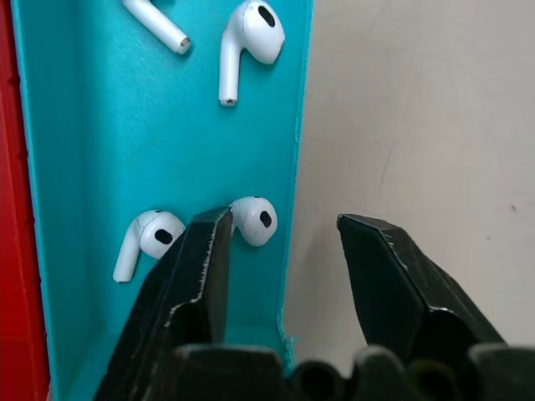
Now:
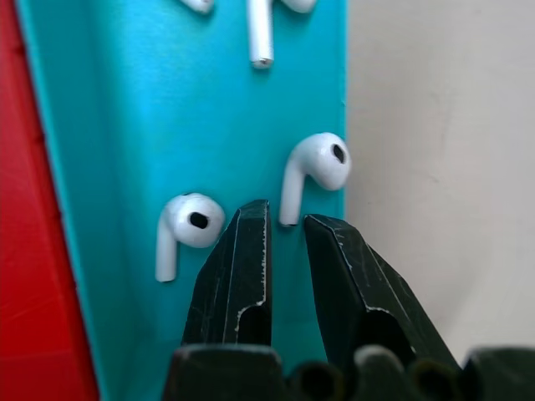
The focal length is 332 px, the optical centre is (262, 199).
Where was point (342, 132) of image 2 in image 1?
[295, 166]
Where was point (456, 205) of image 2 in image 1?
hidden
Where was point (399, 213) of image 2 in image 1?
hidden
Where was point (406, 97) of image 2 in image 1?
[357, 139]
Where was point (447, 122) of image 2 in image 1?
[391, 164]
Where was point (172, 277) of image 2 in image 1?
[128, 279]
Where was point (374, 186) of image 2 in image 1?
[322, 214]
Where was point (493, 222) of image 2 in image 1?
hidden
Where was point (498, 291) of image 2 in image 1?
hidden
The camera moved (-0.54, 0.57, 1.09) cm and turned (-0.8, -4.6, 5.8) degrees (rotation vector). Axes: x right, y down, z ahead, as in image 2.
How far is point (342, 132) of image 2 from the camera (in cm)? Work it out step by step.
Same point in image 1: (295, 166)
Lens distortion: small
Without the rotation = (295, 166) rotated by (0.8, 4.6, -5.8) degrees = (318, 156)
Disparity in x = 318 - 342 = -24 px
Pixels from centre = 318 - 262 = 56 px
Depth = (focal length * move right - pixels from centre * move ahead) / disparity = (332 * (-0.54) - 56 * 1.09) / (-24) = (-179.28 - 61.04) / (-24) = -240.32 / (-24) = 10.0 cm
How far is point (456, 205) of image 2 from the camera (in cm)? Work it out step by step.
Same point in image 1: hidden, so can't triangulate
Depth by eye ≈ 12.2 cm
